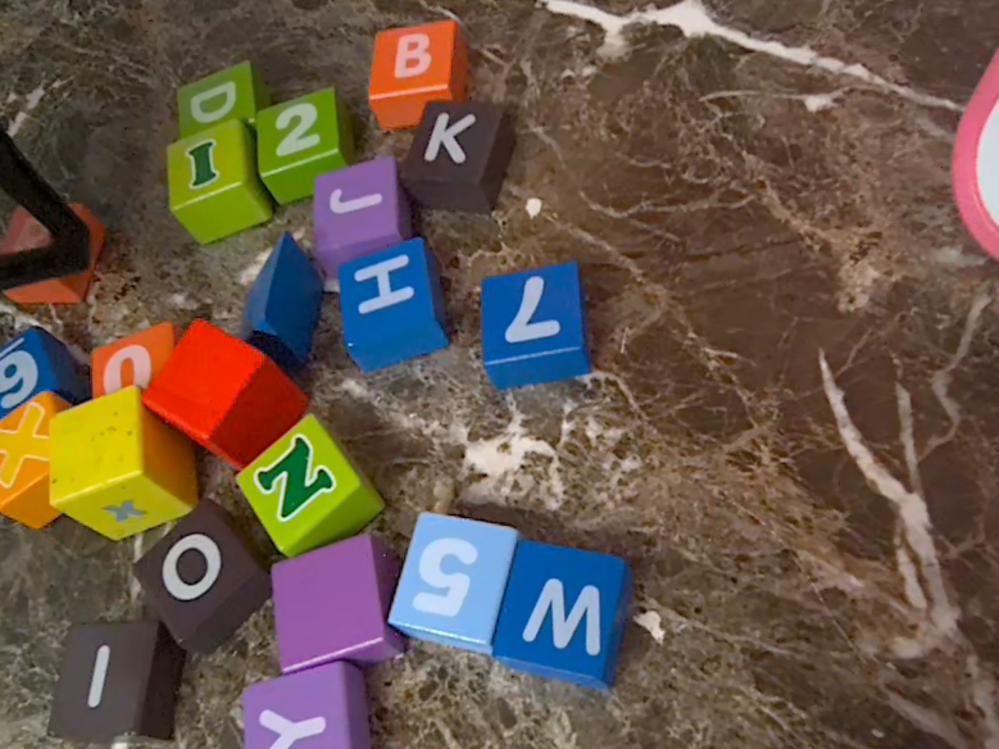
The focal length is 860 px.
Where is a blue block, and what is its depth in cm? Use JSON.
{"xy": [566, 602], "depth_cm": 21.9}
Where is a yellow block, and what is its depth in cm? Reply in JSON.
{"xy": [121, 463], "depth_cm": 24.6}
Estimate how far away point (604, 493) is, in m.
0.244
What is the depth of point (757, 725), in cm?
21.4
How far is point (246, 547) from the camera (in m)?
0.246
